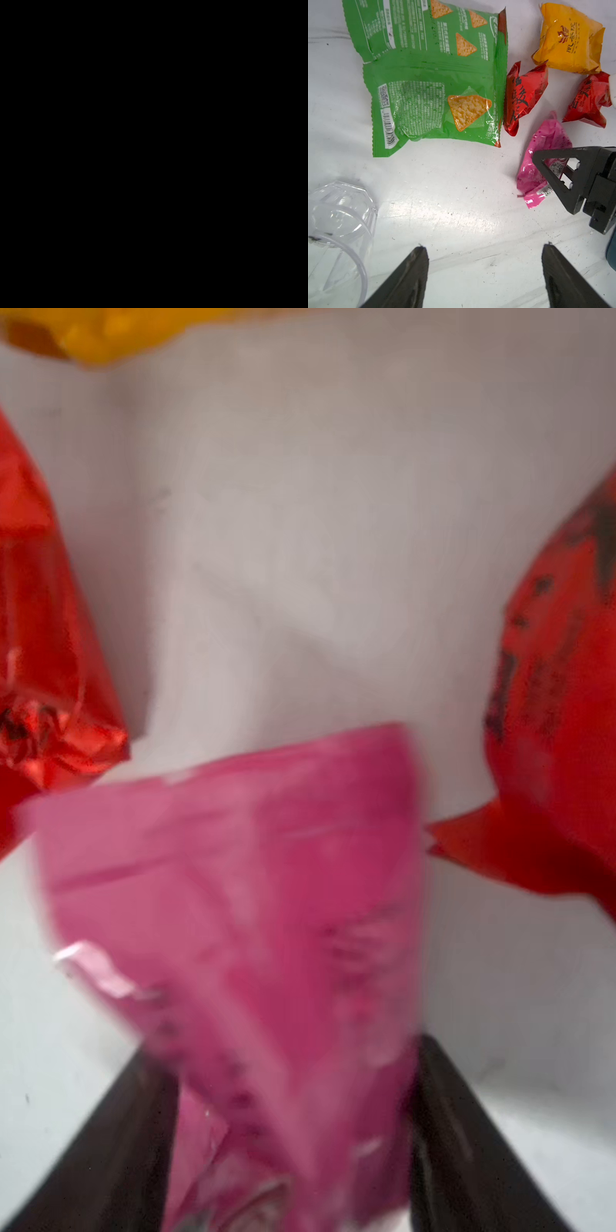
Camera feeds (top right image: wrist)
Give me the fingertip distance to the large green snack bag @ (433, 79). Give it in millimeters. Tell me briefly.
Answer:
119 mm in a straight line.
